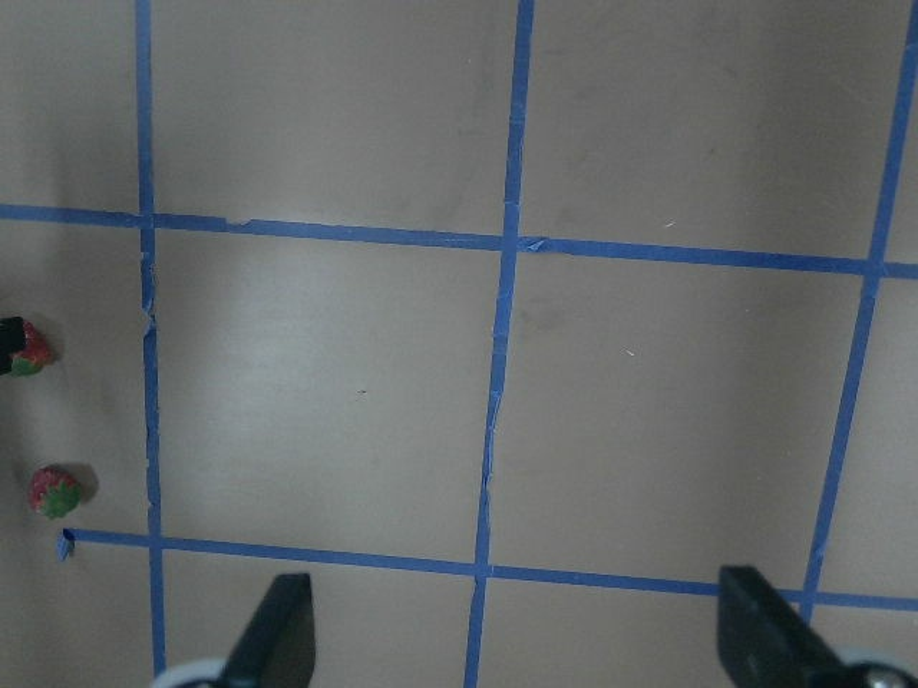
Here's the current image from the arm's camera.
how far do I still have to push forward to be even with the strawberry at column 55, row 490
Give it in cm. Roughly 29.9 cm.
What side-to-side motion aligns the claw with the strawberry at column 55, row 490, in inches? Left: 11.9 in.
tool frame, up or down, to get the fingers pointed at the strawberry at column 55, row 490 Down.
